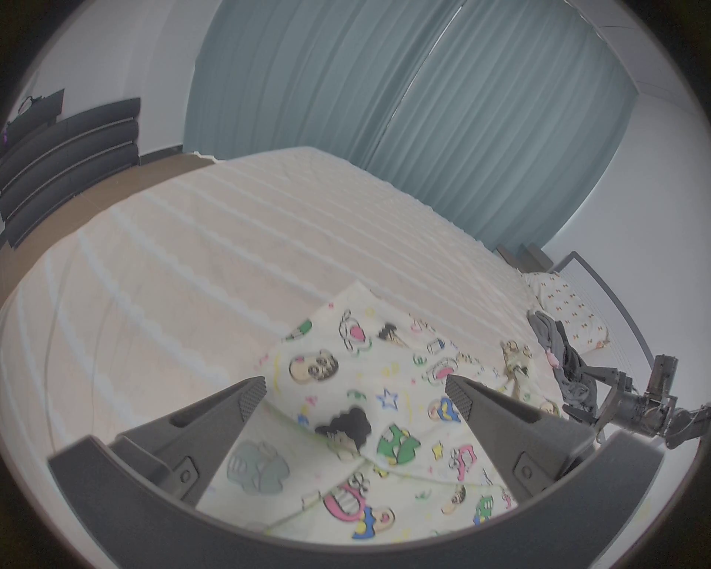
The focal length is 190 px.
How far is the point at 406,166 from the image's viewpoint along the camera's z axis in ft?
3.698

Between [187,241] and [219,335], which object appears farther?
[187,241]

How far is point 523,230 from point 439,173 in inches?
37.80

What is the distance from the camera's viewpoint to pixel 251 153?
118.2 cm

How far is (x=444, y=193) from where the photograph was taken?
119.1cm

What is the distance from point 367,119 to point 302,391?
1.397m

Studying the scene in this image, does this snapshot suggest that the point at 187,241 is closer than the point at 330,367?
No

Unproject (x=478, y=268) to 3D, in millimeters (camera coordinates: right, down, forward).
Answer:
(494, -65, 678)

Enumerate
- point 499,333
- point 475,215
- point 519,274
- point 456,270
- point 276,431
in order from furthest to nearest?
point 475,215 > point 519,274 > point 456,270 > point 499,333 > point 276,431

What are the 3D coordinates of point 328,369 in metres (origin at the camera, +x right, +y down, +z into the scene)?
(-0.026, 0.088, 0.187)

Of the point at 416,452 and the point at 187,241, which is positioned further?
the point at 187,241

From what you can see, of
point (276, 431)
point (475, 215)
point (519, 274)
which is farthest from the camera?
point (475, 215)

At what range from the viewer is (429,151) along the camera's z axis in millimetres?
1037

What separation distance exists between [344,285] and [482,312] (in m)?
0.383

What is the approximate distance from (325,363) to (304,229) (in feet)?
0.823

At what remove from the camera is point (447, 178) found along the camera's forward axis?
1.122 meters

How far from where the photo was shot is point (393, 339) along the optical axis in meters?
0.258

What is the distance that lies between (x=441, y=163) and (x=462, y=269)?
3.059 ft

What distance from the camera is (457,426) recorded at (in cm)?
19.5

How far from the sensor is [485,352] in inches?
13.08

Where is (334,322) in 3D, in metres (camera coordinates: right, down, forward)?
(-0.024, 0.047, 0.234)

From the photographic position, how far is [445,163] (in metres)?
1.065

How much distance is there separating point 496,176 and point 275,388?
161.5cm
